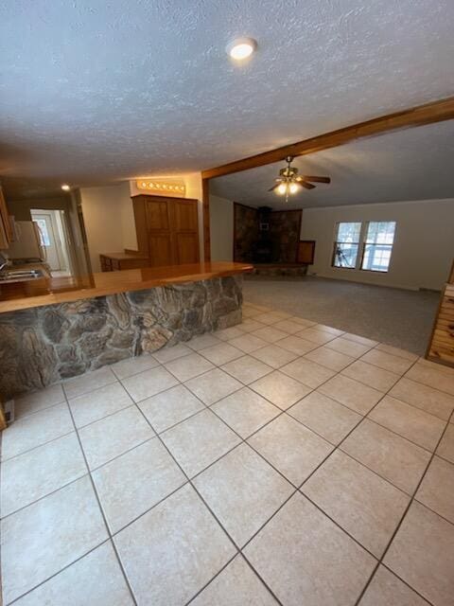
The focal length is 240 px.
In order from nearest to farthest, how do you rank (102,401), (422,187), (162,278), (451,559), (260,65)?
(451,559) < (260,65) < (102,401) < (162,278) < (422,187)

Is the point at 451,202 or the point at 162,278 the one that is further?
the point at 451,202

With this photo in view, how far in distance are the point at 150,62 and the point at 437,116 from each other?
2239 millimetres

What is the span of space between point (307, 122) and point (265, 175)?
2.75 metres

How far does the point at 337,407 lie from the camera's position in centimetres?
193

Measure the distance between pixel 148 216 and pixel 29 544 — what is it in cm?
440

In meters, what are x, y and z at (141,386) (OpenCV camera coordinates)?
(-0.78, 0.76, 2.19)

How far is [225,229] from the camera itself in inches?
279

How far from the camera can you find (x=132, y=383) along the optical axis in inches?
88.7

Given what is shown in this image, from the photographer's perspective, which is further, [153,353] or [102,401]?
[153,353]

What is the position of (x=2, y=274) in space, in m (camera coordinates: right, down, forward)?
(-2.87, -0.37, 3.08)

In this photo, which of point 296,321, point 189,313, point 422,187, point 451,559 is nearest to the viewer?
point 451,559

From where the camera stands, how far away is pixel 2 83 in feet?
4.33

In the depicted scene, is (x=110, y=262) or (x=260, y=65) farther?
(x=110, y=262)

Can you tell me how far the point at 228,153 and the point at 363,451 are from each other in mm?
3468

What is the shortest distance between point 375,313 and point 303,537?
387 cm

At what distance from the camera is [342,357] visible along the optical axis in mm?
2695

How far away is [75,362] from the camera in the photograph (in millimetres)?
2340

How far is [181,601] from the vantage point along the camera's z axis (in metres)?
0.92

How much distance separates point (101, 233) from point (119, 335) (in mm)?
3542

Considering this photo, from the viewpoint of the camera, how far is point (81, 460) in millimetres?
1494

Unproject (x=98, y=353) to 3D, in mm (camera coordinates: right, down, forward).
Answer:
(-1311, 518, 2469)

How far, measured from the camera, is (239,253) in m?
7.75
